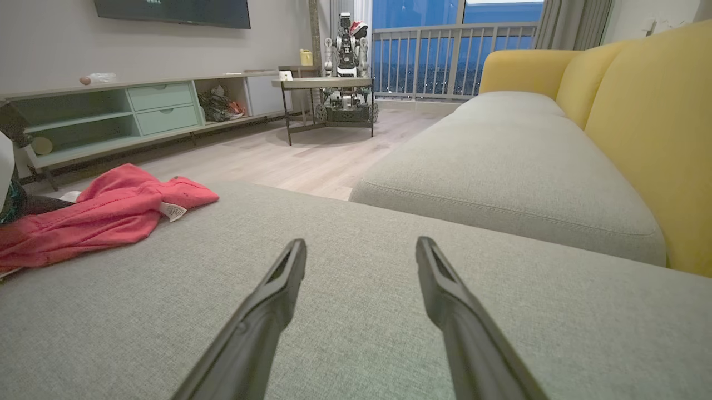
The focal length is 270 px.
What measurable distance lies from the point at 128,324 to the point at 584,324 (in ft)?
1.104

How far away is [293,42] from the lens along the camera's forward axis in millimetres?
3103

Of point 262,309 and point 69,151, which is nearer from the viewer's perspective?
point 262,309

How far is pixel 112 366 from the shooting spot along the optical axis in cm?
17.5

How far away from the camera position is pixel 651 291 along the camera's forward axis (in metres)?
0.224

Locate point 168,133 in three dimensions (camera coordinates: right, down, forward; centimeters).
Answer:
(-131.4, -62.4, 189.3)

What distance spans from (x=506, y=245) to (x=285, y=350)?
24.5 cm

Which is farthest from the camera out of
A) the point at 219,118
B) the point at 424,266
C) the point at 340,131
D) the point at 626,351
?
the point at 340,131

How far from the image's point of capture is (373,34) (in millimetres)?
3699

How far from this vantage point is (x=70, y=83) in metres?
1.587

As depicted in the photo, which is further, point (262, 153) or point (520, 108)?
point (262, 153)

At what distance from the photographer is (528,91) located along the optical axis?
2.208 m

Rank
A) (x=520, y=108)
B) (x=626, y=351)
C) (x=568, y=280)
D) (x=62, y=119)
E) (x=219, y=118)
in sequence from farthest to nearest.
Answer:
(x=219, y=118) → (x=62, y=119) → (x=520, y=108) → (x=568, y=280) → (x=626, y=351)

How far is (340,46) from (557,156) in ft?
8.549

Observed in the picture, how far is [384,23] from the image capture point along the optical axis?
11.769ft

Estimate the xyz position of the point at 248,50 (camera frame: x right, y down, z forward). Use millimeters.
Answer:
(-1053, -1675, 2634)

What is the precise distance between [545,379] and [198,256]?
0.987 feet

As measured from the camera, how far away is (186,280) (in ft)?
0.804

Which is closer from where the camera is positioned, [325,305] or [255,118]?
[325,305]

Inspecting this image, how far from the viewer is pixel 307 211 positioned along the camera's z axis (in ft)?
1.225

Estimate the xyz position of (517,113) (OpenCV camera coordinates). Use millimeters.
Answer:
(675, -461, 1144)

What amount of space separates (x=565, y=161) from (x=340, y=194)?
0.918 meters

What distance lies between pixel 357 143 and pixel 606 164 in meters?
1.778
